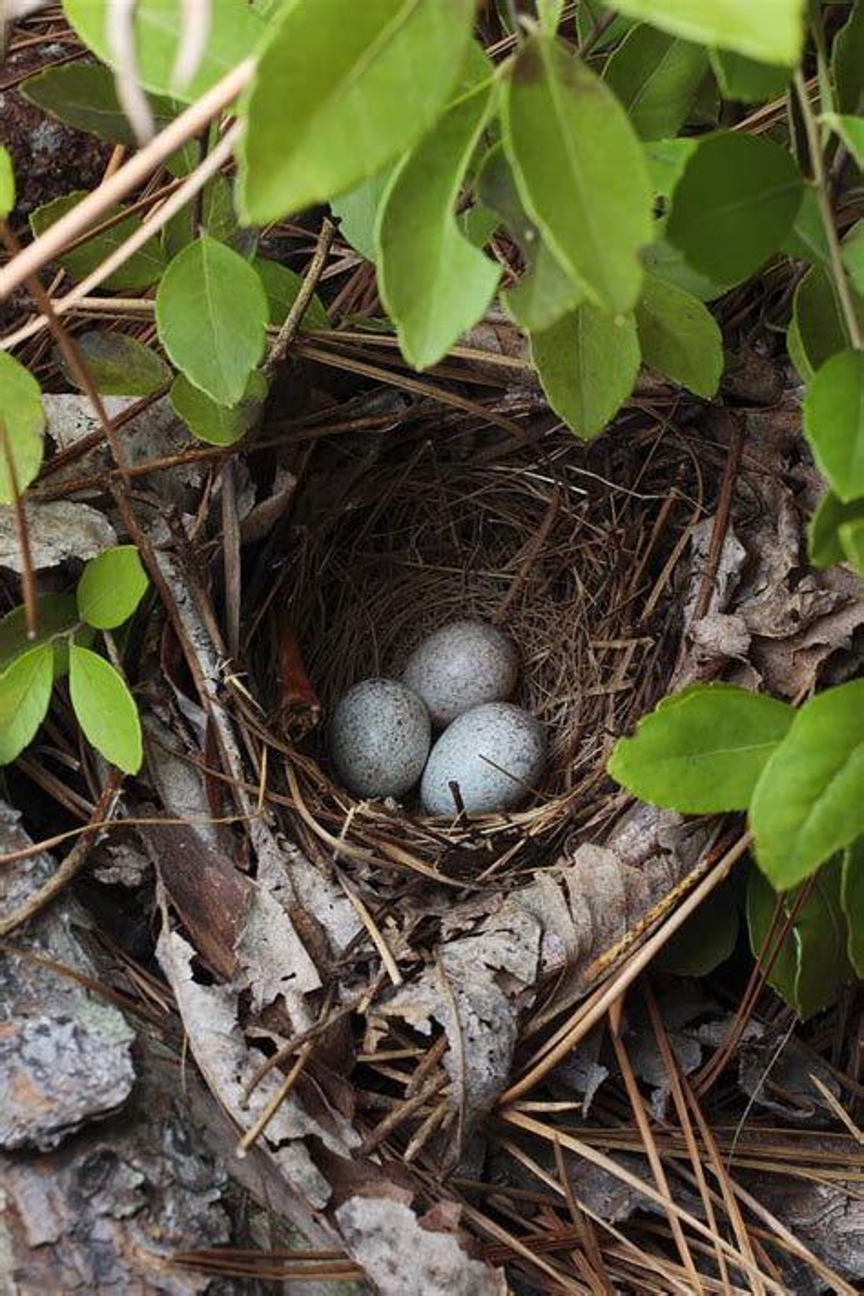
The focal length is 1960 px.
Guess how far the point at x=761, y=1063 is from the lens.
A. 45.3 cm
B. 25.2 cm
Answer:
B.
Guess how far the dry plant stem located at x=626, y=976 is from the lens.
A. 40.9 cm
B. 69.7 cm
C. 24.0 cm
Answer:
C.
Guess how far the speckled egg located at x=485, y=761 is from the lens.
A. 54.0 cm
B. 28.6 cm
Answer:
B.
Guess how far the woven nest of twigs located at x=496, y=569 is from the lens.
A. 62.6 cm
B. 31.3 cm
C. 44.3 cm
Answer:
B.
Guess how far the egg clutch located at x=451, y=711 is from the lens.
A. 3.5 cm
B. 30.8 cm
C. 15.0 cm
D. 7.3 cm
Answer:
B.
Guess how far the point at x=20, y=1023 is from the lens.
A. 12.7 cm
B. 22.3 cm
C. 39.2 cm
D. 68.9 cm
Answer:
B.
